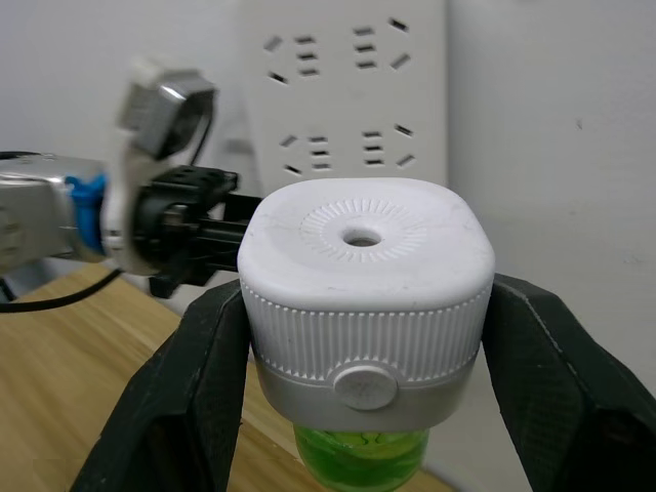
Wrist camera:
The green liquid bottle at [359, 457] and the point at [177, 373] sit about 5.8 cm from each other.
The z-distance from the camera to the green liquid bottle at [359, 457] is 10.0 cm.
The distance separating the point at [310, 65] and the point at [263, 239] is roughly 9.9 cm.
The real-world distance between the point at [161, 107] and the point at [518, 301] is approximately 15.6 cm.
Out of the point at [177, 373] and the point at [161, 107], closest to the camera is the point at [177, 373].
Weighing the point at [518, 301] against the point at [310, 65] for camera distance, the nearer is the point at [518, 301].
